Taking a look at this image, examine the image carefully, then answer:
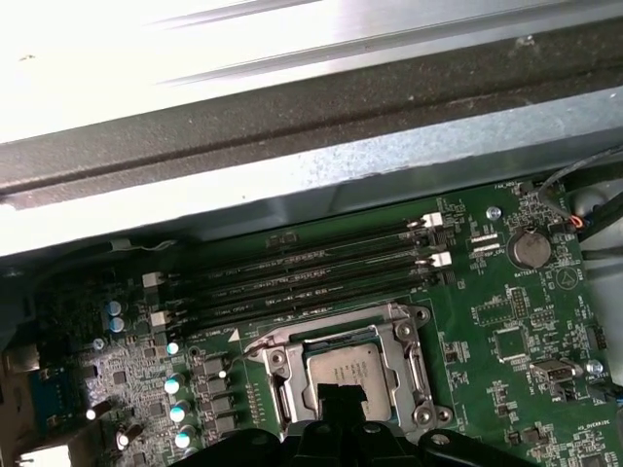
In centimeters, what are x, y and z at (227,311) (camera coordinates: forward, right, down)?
(21.1, -4.6, 4.0)

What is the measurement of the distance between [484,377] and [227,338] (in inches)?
5.61

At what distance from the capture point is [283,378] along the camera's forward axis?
20.7cm

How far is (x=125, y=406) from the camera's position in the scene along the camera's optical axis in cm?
20.9

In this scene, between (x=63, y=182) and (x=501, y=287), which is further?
(x=501, y=287)

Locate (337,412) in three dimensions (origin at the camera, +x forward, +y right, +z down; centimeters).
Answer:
(12.5, 0.8, 5.6)

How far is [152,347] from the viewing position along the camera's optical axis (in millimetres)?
210

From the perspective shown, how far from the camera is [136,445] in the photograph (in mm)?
208

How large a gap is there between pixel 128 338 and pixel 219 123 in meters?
0.184

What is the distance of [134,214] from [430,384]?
19.2 centimetres

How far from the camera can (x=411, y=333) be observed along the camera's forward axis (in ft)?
0.670

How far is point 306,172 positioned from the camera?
66mm

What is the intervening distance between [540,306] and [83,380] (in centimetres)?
25.6

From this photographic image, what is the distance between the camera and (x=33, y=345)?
186mm

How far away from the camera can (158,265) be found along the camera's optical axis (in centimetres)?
21.2

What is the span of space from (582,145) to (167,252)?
205mm

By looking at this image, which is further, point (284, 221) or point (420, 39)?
point (420, 39)

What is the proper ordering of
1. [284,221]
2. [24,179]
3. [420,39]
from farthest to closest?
1. [420,39]
2. [284,221]
3. [24,179]

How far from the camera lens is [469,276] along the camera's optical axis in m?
0.213

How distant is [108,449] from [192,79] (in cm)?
22.3

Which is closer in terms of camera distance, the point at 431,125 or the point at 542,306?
the point at 431,125

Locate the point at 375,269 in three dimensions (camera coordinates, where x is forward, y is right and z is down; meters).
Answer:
(0.210, 0.035, 0.016)

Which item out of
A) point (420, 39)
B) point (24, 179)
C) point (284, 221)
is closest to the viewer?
point (24, 179)
